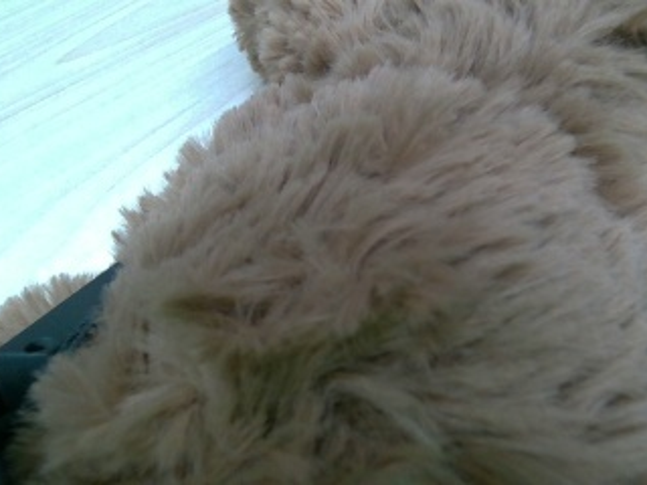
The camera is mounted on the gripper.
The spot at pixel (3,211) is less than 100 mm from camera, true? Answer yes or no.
No

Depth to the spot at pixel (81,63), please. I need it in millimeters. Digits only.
191

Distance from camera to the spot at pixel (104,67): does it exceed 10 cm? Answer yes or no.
Yes

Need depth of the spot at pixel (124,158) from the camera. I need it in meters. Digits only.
0.172

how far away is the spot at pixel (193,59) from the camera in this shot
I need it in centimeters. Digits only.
19.1

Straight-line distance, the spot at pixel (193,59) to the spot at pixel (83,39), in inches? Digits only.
1.9

